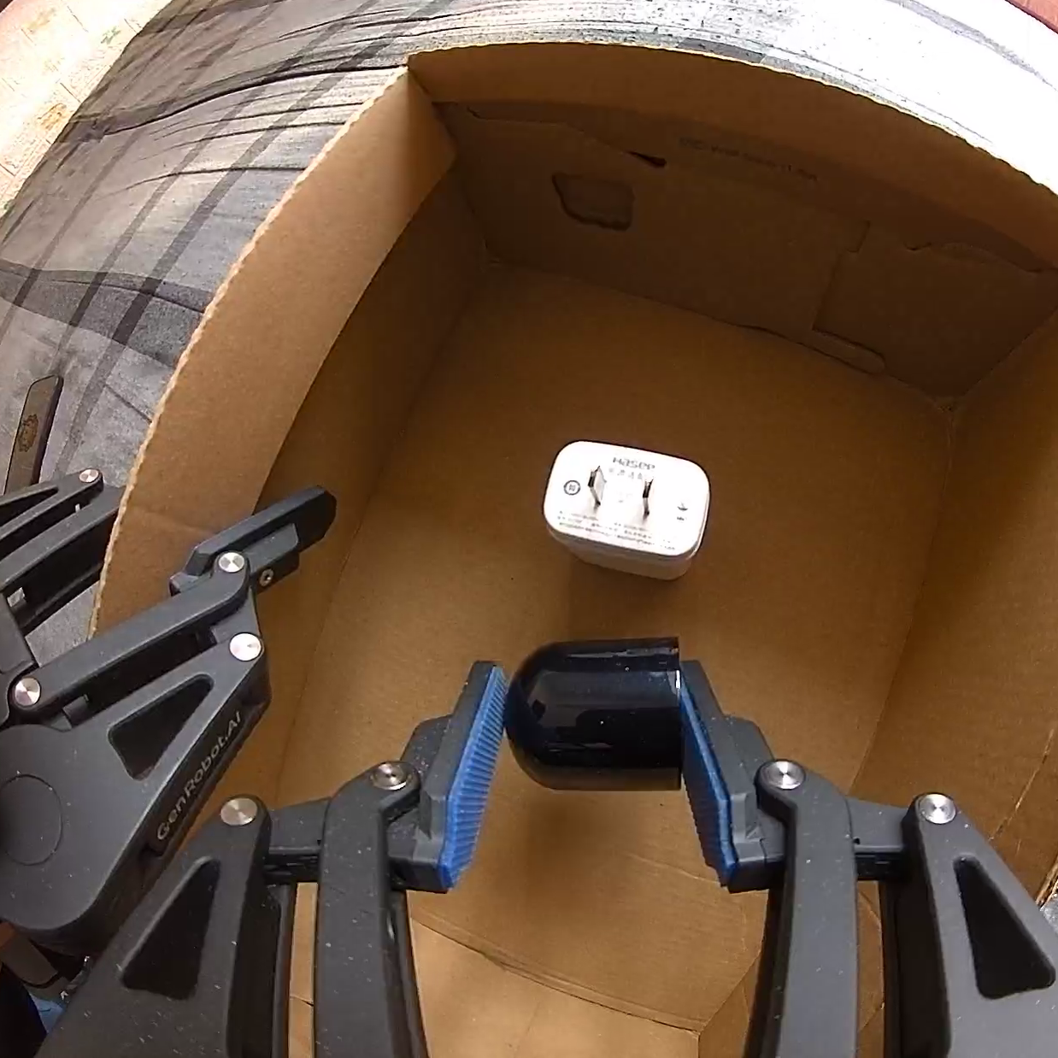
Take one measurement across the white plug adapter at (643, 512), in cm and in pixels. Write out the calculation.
Real size ~ 4.2 cm
Endpoints: (546, 491), (705, 526)
Size in pixels = sqrt((705 - 546)**2 + (526 - 491)**2) = 163 px
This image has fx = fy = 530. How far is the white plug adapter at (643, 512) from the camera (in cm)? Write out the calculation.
Distance = focal length * real size / size in pixels = 530 * 4.2 / 163 = 13.7 cm
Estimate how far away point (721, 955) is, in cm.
15.3
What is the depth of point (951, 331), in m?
0.138
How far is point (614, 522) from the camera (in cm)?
13.4
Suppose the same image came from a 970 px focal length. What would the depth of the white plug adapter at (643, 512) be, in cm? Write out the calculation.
Distance = focal length * real size / size in pixels = 970 * 4.2 / 163 = 25.0 cm
